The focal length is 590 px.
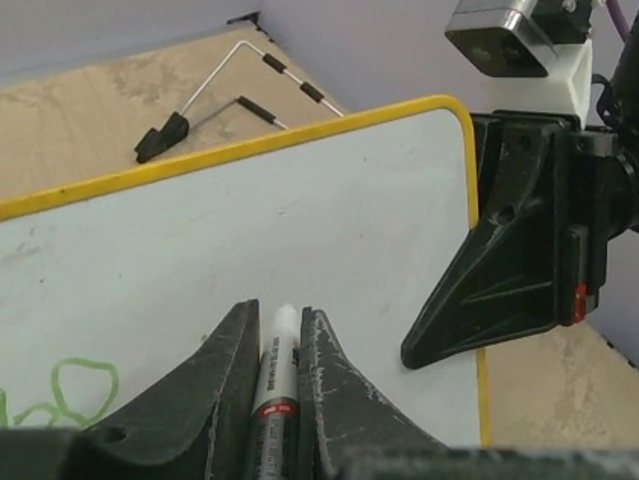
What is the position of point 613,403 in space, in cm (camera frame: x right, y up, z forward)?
(30.4, -16.8, 61.4)

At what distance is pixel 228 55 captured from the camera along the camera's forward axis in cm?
77.7

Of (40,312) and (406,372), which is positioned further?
(406,372)

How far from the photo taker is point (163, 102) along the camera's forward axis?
26.82 inches

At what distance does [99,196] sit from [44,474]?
16.7 centimetres

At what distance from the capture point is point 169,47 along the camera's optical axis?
2.459ft

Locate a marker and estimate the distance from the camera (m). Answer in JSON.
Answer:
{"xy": [278, 378], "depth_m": 0.118}

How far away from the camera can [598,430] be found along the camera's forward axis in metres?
0.586

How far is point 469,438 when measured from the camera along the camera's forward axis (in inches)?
12.38

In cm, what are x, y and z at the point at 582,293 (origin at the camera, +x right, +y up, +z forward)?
(12.5, -2.5, 28.2)

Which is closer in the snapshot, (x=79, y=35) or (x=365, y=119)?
(x=365, y=119)

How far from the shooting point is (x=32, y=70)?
2.145 ft

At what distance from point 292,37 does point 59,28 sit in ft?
1.108

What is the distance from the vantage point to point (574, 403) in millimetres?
597

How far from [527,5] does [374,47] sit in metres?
0.541

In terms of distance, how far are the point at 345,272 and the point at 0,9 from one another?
0.543 meters

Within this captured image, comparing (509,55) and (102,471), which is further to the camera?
(509,55)

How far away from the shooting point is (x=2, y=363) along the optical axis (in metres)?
0.179
